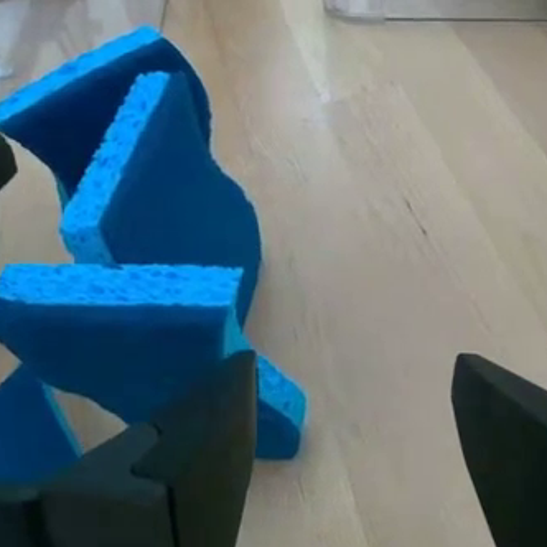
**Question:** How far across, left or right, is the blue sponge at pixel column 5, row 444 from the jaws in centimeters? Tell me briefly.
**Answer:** 13.5 cm left or so.

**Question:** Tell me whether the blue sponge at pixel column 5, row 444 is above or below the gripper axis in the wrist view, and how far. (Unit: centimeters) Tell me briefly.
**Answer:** A correction of 8.0 cm down.

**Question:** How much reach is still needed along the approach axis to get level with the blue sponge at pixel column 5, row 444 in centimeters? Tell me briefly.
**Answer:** Still 8.8 cm.

